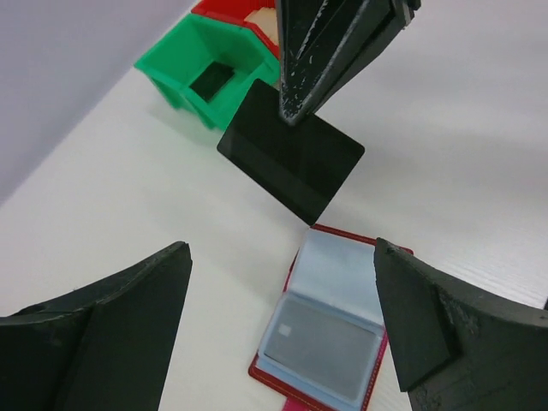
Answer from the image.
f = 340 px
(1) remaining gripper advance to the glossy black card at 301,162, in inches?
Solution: About 2.4 in
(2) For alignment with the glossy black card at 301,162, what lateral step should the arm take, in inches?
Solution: Right: 0.5 in
